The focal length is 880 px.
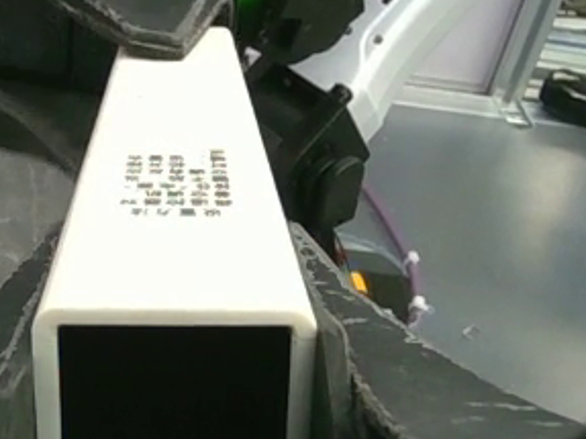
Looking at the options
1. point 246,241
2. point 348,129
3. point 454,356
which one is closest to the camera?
point 246,241

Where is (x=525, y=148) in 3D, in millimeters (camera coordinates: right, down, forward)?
(203, -65, 805)

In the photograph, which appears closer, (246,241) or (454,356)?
(246,241)

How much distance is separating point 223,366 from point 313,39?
0.315m

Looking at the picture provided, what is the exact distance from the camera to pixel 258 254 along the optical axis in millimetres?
104

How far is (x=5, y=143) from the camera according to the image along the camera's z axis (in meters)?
0.262

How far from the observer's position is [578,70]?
3.145 feet

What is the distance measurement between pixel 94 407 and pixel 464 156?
0.707 m

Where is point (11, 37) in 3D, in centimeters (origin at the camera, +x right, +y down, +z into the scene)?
(-9.0, -5.8, 26.9)

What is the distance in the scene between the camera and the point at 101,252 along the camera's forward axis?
0.101 meters

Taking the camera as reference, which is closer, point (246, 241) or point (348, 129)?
point (246, 241)

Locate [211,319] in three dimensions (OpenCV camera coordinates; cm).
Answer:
(-0.9, 1.0, 9.1)

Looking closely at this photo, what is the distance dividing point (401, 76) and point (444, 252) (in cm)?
18.6

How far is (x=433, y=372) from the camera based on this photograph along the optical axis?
3.53 inches

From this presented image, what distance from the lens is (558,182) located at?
30.33 inches

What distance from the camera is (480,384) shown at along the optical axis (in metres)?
0.087

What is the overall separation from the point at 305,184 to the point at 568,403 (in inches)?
8.67

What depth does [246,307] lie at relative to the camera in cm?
9.2

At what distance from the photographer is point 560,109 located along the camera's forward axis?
2.824 feet

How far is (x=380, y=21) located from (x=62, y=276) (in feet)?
1.380

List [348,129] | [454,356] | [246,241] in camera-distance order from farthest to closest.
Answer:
1. [454,356]
2. [348,129]
3. [246,241]

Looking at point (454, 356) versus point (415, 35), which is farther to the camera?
point (454, 356)

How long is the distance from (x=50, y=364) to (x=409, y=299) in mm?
521
